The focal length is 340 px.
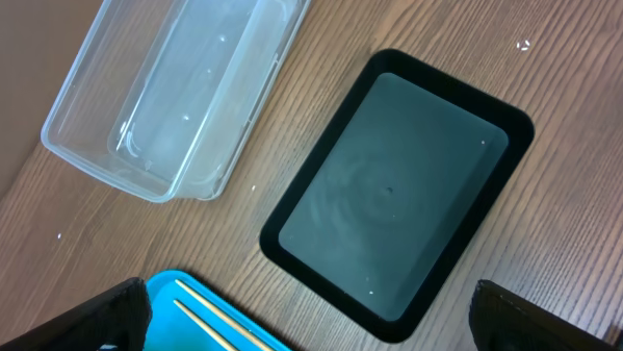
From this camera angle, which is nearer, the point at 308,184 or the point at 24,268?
the point at 308,184

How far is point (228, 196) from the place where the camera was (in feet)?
1.405

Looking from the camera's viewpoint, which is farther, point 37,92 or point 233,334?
point 37,92

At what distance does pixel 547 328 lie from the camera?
0.217 feet

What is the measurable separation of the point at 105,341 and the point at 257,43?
1.163 feet

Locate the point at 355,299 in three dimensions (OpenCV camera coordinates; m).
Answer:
(0.049, 0.139, 0.380)

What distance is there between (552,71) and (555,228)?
17.2 cm

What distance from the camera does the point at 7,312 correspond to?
1.540 feet

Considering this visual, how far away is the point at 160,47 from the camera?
18.46 inches

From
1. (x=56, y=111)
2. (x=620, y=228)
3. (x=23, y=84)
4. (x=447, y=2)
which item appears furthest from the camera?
(x=23, y=84)

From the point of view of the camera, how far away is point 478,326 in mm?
91

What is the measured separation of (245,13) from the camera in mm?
454

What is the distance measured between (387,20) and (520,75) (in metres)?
0.167

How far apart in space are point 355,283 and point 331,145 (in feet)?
0.533

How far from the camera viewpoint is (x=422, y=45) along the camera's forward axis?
15.95 inches

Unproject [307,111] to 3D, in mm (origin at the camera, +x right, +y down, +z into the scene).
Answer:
(-5, -79, 422)

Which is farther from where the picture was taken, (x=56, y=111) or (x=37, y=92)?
(x=37, y=92)

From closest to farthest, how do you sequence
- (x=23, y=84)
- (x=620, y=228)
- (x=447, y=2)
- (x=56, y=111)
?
(x=620, y=228) < (x=56, y=111) < (x=447, y=2) < (x=23, y=84)

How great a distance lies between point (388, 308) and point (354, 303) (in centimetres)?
3.8

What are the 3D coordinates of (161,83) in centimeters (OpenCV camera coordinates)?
(-20.8, -12.7, 46.5)

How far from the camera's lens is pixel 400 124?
395 mm

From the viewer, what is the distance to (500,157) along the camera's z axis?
14.54 inches

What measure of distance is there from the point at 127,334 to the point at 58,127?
1.267ft
